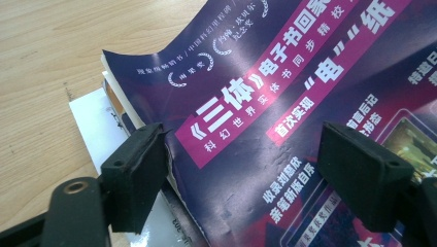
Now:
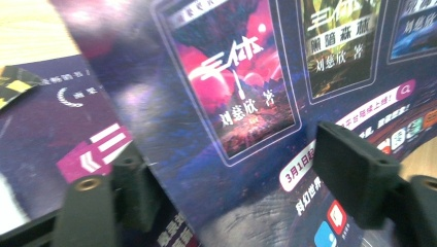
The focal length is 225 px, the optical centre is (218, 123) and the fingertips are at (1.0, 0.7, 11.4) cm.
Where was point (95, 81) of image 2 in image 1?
[193, 61]
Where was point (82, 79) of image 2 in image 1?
[183, 62]
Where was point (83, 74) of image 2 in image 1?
[183, 57]
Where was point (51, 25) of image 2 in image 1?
[153, 31]
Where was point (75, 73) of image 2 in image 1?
[178, 57]
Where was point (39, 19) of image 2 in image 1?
[144, 28]
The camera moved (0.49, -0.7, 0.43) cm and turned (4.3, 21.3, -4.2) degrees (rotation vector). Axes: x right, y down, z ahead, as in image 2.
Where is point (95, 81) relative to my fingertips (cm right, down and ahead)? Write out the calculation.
In image 1: (193, 61)
Lens distortion: small, but the parallax is too slight for a reliable depth
Depth by eye: about 12.1 cm
Right of the camera = (x - centre x) * depth / focal length = (95 - 218) * 12.1 / 225 = -6.6 cm
Down from the camera = (y - centre y) * depth / focal length = (81 - 123) * 12.1 / 225 = -2.3 cm
Offset = (right, down, depth) - fingertips = (-6.6, -2.3, 12.1) - (1.0, 0.7, 11.4) = (-7.6, -3.0, 0.7) cm
Would closing now pinch that exact spot? no
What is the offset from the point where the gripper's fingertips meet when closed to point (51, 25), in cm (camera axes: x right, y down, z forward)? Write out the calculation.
In image 1: (153, 31)
Lens distortion: small
Corrected for the turn = (153, 31) rotated by (-4.3, -21.3, 4.2) degrees = (58, 26)
Parallax in x = 58 - 51 = 7 px, too small to triangulate
Depth by eye: about 17.1 cm
Right of the camera: about -12.9 cm
Down from the camera: about -7.6 cm
Offset = (right, down, depth) - fingertips = (-12.9, -7.6, 17.1) - (1.0, 0.7, 11.4) = (-13.9, -8.3, 5.7) cm
Would closing now pinch that exact spot? no
